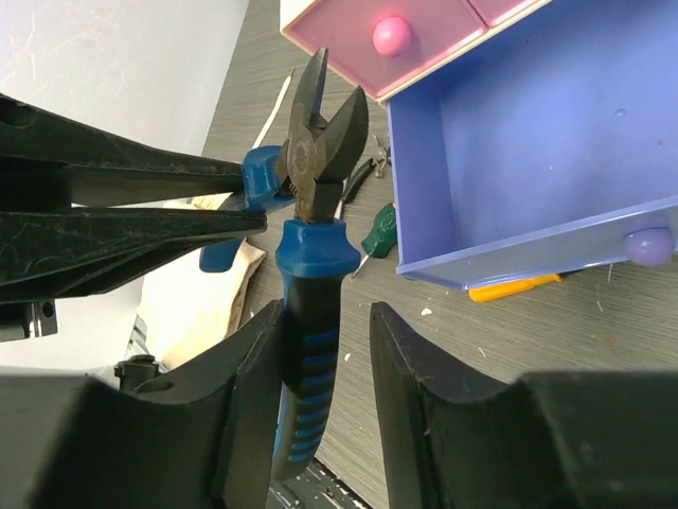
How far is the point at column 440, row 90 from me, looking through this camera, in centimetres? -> 32
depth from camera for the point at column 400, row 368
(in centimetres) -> 9
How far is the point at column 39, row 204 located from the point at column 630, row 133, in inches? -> 11
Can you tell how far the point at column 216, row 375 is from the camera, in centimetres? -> 8
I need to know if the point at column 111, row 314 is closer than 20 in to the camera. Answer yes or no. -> No.
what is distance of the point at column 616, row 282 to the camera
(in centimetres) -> 29
